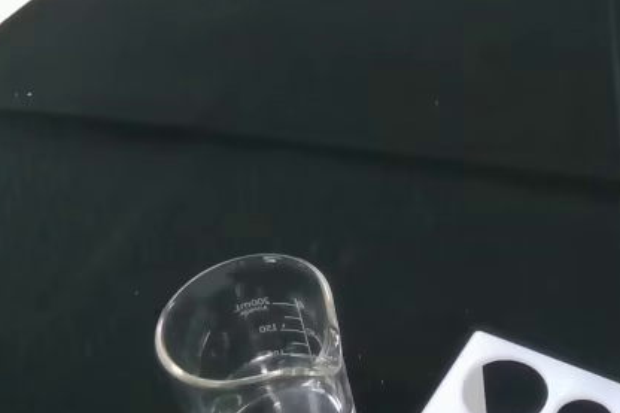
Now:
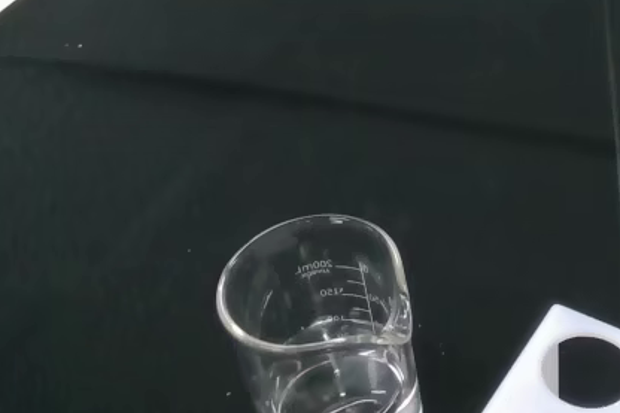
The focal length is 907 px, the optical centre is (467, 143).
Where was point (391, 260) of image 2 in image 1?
[322, 295]
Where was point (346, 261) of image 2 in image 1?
[282, 298]
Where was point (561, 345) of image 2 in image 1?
[484, 368]
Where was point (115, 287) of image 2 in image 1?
[64, 330]
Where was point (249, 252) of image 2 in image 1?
[186, 294]
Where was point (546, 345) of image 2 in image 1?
[467, 369]
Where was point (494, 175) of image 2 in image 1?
[432, 208]
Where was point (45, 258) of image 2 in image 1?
out of view
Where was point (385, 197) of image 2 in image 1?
[327, 233]
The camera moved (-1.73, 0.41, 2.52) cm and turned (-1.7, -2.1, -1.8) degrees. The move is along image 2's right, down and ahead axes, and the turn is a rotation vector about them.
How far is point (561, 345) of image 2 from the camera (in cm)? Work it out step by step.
Same point in image 1: (484, 368)
Lens distortion: small
Corrected for the turn = (484, 368) rotated by (1.7, 2.1, 1.8) degrees = (510, 341)
Shift in x = 510 - 561 = -51 px
Pixels from centre = 510 - 467 = 43 px
Depth = (focal length * move right - pixels from centre * move ahead) / shift = (907 * (-1.73) - 43 * 2.52) / (-51) = (-1569.11 - 108.36) / (-51) = -1677.47 / (-51) = 32.9 cm
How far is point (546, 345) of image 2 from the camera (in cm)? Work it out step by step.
Same point in image 1: (467, 369)
Lens distortion: small
Corrected for the turn = (467, 369) rotated by (1.7, 2.1, 1.8) degrees = (494, 341)
Shift in x = 494 - 546 = -52 px
Pixels from centre = 494 - 467 = 27 px
Depth = (focal length * move right - pixels from centre * move ahead) / shift = (907 * (-1.73) - 27 * 2.52) / (-52) = (-1569.11 - 68.04) / (-52) = -1637.15 / (-52) = 31.5 cm
